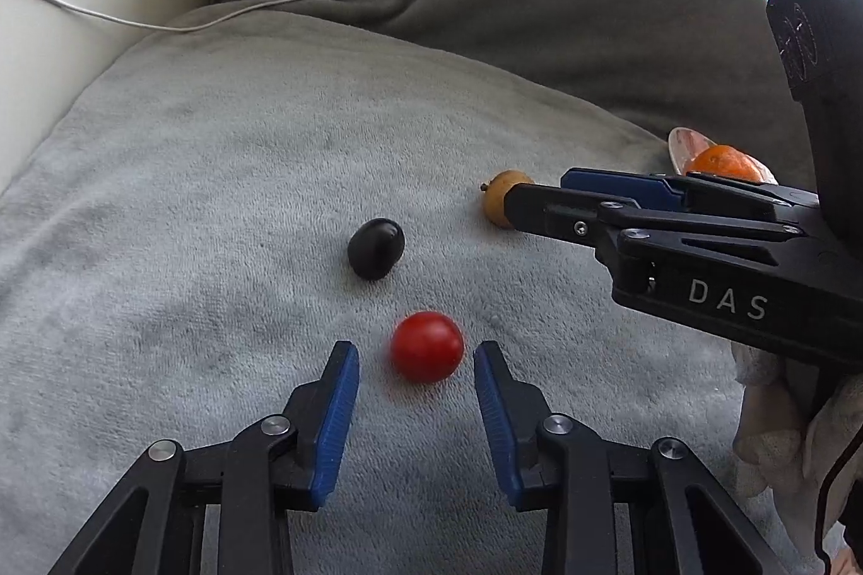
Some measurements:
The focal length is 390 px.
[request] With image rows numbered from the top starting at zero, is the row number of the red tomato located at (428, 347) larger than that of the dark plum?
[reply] yes
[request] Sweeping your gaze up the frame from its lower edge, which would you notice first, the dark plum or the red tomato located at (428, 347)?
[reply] the red tomato
